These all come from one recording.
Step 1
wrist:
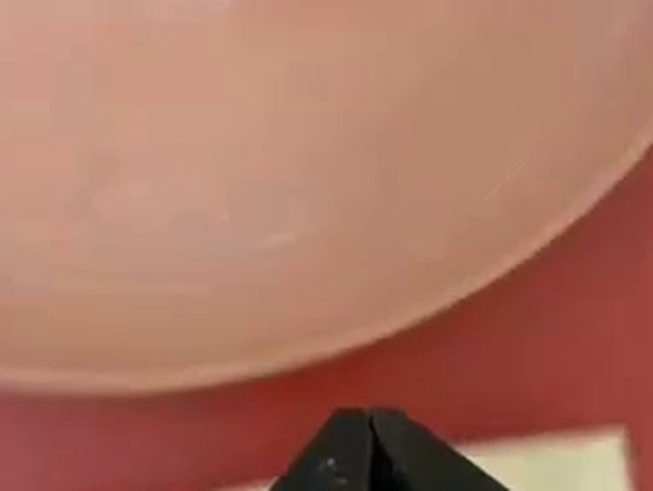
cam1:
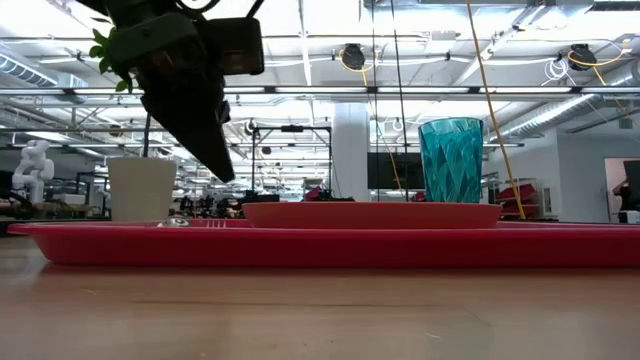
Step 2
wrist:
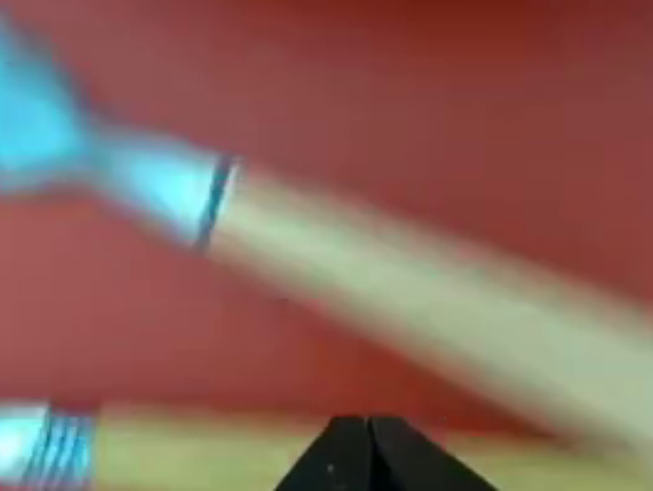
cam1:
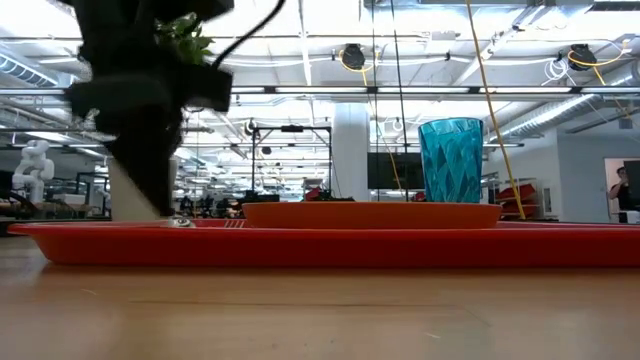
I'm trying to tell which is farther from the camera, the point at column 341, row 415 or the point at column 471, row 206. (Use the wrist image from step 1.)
point at column 471, row 206

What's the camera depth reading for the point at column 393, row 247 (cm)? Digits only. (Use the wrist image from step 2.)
15.6

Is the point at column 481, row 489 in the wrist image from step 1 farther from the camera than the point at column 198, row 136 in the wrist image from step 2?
No.

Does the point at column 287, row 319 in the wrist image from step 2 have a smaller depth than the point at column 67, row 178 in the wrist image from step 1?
Yes.

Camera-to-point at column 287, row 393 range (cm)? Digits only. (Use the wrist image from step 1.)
17.5

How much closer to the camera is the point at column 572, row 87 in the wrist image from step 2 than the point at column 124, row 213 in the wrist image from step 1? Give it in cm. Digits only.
3.0

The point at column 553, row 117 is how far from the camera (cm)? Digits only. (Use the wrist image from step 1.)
16.8

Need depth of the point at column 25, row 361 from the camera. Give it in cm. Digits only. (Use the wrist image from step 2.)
15.2

